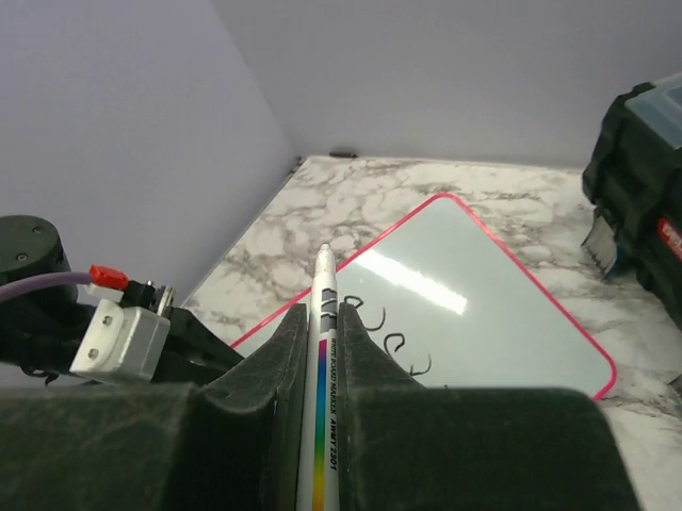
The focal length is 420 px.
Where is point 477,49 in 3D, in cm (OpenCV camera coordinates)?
(21.3, -33.2, 66.0)

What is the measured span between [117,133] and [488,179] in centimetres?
68.6

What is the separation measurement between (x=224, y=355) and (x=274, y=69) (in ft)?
2.496

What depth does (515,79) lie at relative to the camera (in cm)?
66.6

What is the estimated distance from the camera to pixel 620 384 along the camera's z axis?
1.574 feet

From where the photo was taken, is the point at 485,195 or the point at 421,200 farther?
the point at 421,200

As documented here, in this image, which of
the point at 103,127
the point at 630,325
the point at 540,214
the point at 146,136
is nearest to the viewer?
the point at 630,325

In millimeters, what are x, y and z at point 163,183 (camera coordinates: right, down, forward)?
(-363, -149, 837)

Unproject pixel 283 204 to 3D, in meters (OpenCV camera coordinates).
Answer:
(-0.139, -0.123, 0.971)

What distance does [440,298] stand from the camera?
500 millimetres

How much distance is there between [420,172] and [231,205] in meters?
0.439

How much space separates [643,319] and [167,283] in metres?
0.831

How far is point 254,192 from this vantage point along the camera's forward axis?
102.7 centimetres

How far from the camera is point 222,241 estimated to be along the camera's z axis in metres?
0.974

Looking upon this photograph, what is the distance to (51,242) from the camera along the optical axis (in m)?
0.274

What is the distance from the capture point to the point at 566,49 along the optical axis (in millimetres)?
596

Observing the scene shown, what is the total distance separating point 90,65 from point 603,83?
0.816 metres

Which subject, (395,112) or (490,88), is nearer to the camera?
(490,88)

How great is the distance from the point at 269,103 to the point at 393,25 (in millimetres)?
414

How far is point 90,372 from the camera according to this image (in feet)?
0.764

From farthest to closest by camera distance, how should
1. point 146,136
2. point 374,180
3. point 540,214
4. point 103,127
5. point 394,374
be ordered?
point 374,180 → point 146,136 → point 103,127 → point 540,214 → point 394,374

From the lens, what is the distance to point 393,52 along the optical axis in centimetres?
73.9
